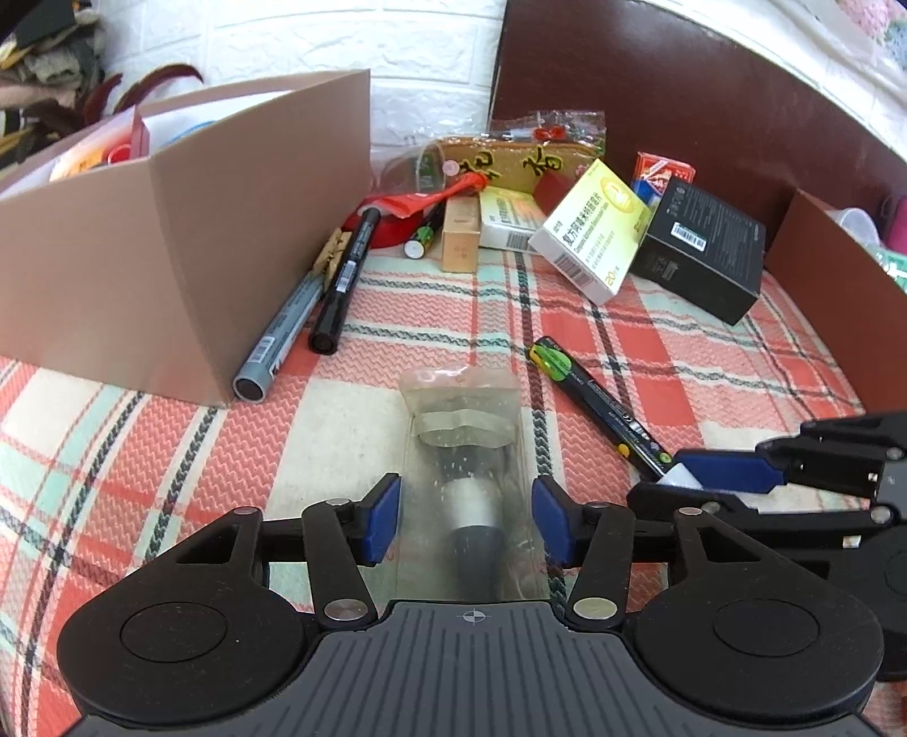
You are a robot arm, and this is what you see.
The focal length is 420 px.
Compared with the brown cardboard box at 170,237, the yellow-white medicine box at 596,236 sits to the right in the photo.
toward the gold carton at 460,236, the camera-relative depth direction for the brown cardboard box at 170,237: farther
The position of the dark headboard at 681,85, relative to the black marker at 342,277 in the camera's left/right, up/down and forward/back directions, is 0.28 m to the right, 0.23 m up and 0.07 m forward.
If the robot picked up the grey marker at 280,334, it would carry it to the black box at 703,250 by moving it to the right in the frame.
the depth move for the brown cardboard box at 170,237 to reach the grey marker at 280,334, relative to the camera, is farther
toward the yellow-white medicine box at 596,236, the camera-relative depth direction for the brown cardboard box at 170,237: farther
If the robot picked up the grey marker at 280,334, it would carry it to the gold carton at 460,236 by moving it to the right in the frame.
